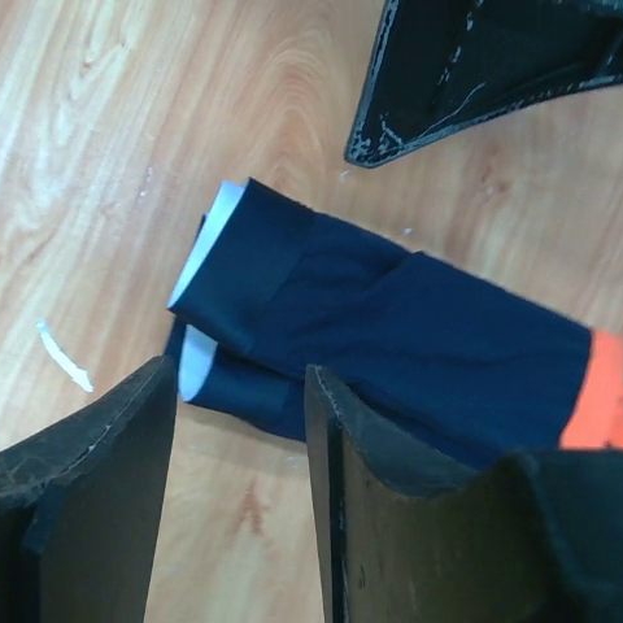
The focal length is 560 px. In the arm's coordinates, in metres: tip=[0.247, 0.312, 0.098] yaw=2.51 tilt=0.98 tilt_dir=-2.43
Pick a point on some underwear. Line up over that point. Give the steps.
Underwear: at (489, 375)
Going straight down, the gripper lands at: (201, 368)
Gap right in the picture ≈ 0.123 m
Gap up in the picture ≈ -0.005 m
Picture right, in the arm's axes = (cos(yaw), sin(yaw)) = (cos(2.51), sin(2.51)) = (-0.807, 0.590)
Picture up, in the arm's axes = (-sin(yaw), cos(yaw)) = (-0.590, -0.807)
Move = gap right · picture right + gap up · picture up = 0.123 · (-0.807, 0.590) + (-0.005) · (-0.590, -0.807) = (-0.096, 0.077) m
Goal = tip + move = (0.247, 0.312) + (-0.096, 0.077) = (0.151, 0.389) m
Distance to move = √((-0.096)² + 0.077²) = 0.123 m
Lined up to begin with (within 0.02 m)? 0.123 ≥ 0.02, so no
